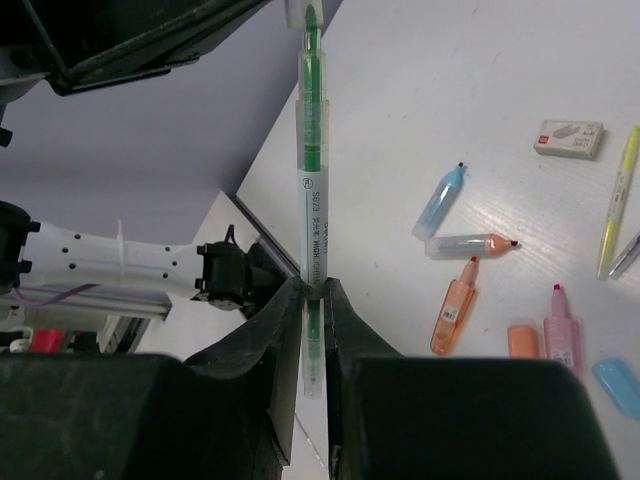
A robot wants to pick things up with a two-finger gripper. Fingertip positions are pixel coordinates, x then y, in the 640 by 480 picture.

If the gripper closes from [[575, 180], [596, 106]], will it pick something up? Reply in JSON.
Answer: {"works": true}

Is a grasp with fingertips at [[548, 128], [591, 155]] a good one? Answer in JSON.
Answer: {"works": false, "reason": "too_narrow"}

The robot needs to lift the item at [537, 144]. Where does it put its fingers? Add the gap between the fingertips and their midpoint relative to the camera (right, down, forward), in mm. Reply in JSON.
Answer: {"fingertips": [[559, 166], [578, 116]], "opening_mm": 54, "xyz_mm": [242, -96, 391]}

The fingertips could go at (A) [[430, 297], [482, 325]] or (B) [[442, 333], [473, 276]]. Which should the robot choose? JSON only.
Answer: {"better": "A", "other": "too_narrow"}

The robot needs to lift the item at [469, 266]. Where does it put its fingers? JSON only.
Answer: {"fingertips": [[439, 298], [477, 313]]}

